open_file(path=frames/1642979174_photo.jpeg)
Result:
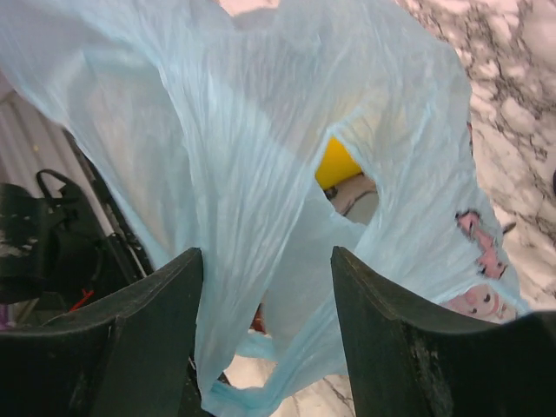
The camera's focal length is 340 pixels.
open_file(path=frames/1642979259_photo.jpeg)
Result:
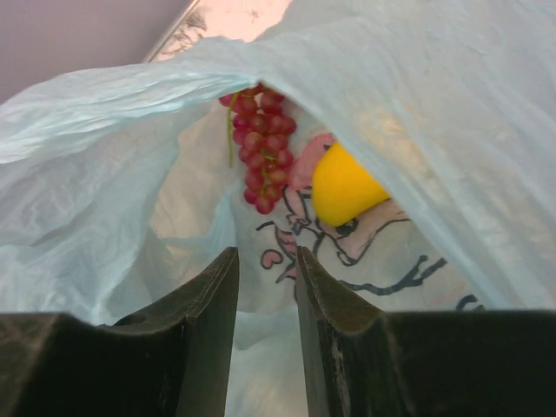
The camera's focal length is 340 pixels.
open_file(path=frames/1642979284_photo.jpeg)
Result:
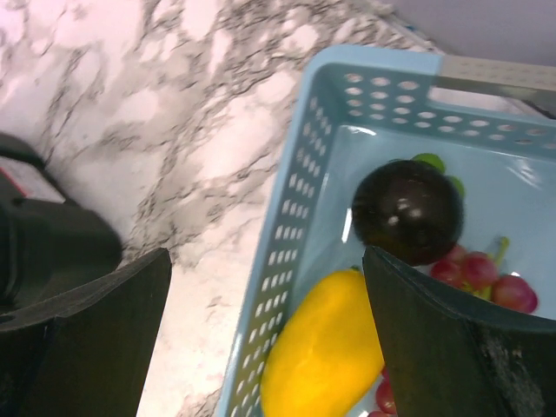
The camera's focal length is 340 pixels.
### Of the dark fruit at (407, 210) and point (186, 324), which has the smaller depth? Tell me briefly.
It's the dark fruit at (407, 210).

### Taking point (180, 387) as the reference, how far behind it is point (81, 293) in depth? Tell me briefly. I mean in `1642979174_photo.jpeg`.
24.3 cm behind.

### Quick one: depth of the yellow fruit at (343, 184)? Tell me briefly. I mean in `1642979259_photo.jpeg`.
That's 26.2 cm.

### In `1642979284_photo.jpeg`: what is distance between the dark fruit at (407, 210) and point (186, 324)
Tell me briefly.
It's about 19.5 cm.

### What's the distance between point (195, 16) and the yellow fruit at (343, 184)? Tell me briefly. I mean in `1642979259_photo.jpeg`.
Just about 32.1 cm.

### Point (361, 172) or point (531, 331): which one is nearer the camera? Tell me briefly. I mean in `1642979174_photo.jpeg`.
That's point (531, 331).

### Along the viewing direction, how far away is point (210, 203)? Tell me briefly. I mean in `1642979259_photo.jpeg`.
The camera is 36.7 cm from point (210, 203).

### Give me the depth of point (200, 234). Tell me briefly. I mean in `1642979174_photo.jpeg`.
The camera is 14.7 cm from point (200, 234).

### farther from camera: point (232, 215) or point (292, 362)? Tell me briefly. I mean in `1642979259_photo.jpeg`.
The more distant is point (232, 215).

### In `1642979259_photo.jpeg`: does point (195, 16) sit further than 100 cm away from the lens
Nope.

